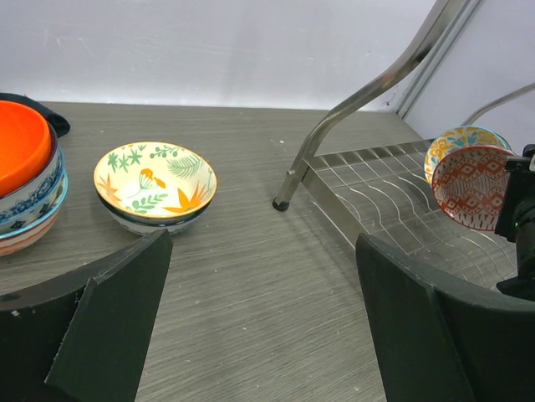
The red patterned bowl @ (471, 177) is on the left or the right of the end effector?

right

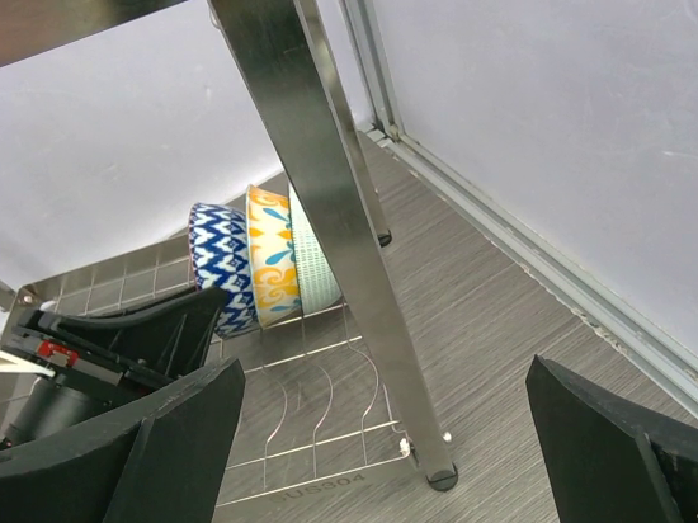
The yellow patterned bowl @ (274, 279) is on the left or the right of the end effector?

left

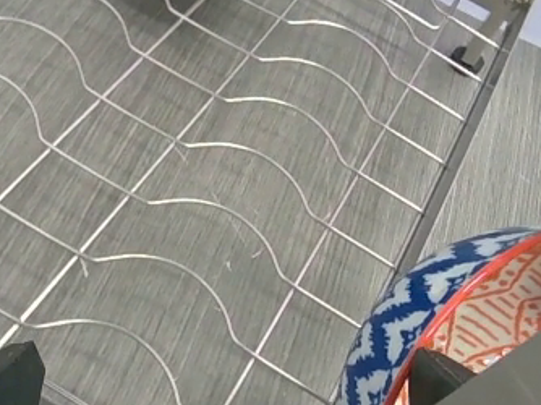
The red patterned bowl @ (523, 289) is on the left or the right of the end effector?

right

